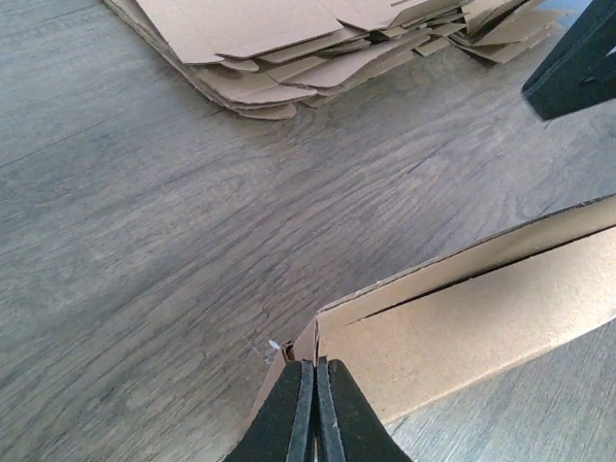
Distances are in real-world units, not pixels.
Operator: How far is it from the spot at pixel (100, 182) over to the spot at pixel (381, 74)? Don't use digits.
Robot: twenty-nine centimetres
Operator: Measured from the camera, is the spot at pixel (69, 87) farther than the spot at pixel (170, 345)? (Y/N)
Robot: Y
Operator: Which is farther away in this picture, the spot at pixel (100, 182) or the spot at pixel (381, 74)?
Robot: the spot at pixel (381, 74)
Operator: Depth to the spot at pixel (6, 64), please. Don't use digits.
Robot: thirty-three centimetres
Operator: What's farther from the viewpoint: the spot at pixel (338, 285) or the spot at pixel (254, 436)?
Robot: the spot at pixel (338, 285)
